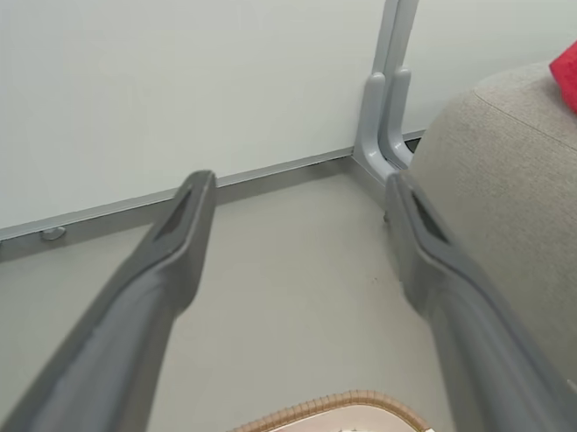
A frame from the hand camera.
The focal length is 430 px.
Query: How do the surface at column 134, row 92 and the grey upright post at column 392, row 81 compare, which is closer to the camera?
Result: the surface at column 134, row 92
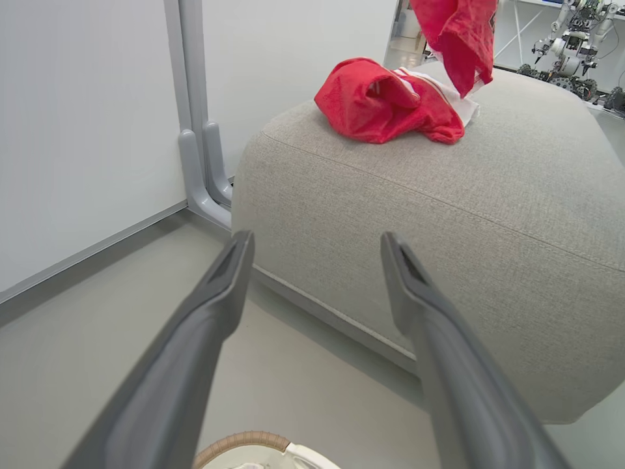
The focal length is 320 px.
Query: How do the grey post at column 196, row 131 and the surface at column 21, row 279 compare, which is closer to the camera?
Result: the surface at column 21, row 279
